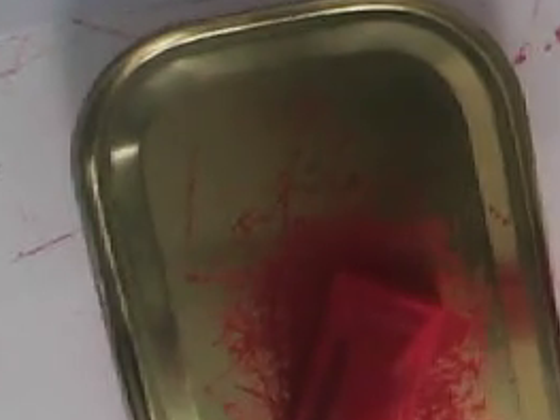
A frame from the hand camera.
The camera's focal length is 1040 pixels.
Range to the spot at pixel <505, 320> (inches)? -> I'd say 8.0 in.
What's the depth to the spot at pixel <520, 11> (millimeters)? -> Somewhere near 199 mm.
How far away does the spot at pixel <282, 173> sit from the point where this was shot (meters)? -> That's 0.206 m.
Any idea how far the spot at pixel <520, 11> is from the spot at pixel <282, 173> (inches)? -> Just about 2.2 in.
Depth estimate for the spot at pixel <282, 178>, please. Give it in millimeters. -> 207 mm or so.
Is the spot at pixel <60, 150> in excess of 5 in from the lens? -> yes
